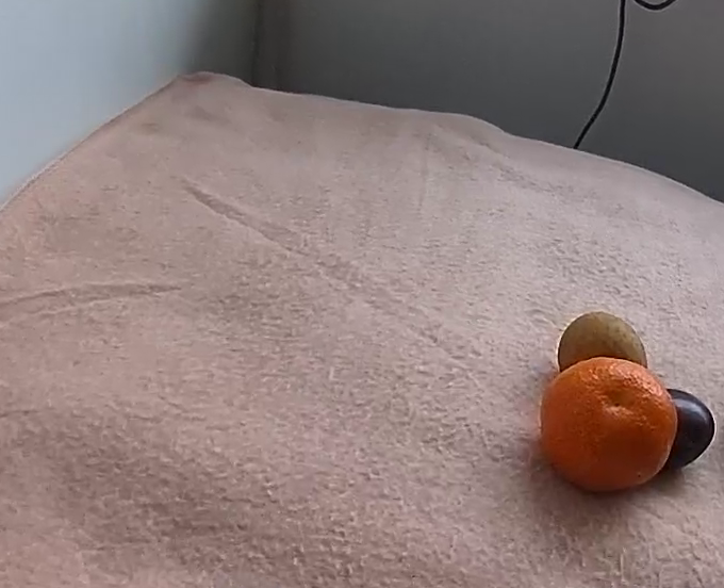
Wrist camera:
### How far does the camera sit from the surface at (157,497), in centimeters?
Roughly 14.6 centimeters.

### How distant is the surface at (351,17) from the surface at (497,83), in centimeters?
Just about 12.4 centimeters.

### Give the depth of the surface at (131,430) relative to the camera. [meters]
Around 0.161 meters.

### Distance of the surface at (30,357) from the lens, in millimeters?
Depth: 179 millimeters.

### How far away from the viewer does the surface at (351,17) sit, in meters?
It's about 0.486 meters away.

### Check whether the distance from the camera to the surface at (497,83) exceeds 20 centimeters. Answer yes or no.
yes

